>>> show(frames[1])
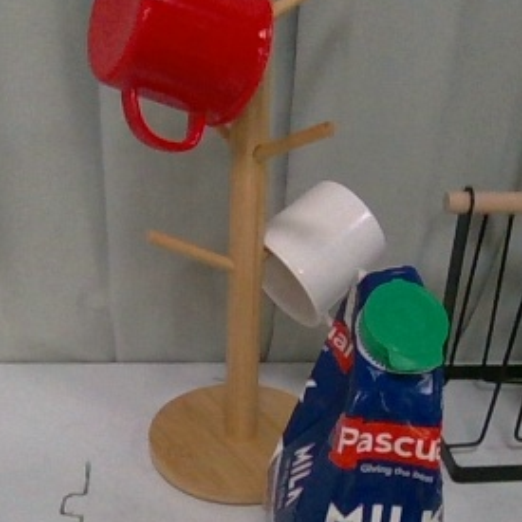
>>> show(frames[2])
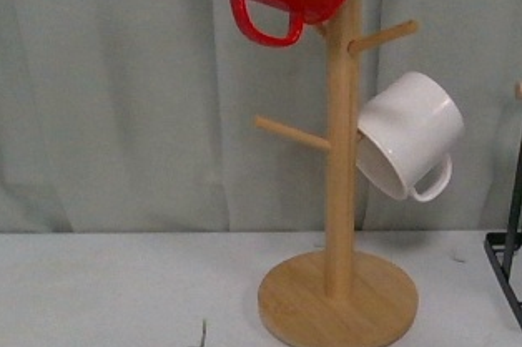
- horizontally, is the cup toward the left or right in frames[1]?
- left
